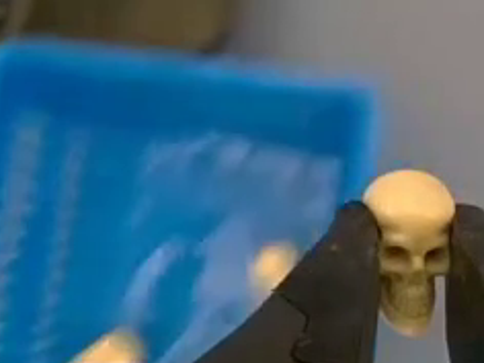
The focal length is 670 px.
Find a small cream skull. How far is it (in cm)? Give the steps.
Pixel: (413, 243)
Edge pixels: (404, 171), (429, 320)
Span in the image = √((429 − 404)² + (320 − 171)²) = 151 px
Real span ≈ 2.3 cm
Distance from the camera = focal length × real span / span in the image = 670 × 2.3 / 151 = 10.2 cm
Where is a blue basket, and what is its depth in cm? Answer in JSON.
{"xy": [148, 243], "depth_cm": 23.2}
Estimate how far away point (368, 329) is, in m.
0.071
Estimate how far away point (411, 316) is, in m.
0.103
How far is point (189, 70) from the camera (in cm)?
18.3
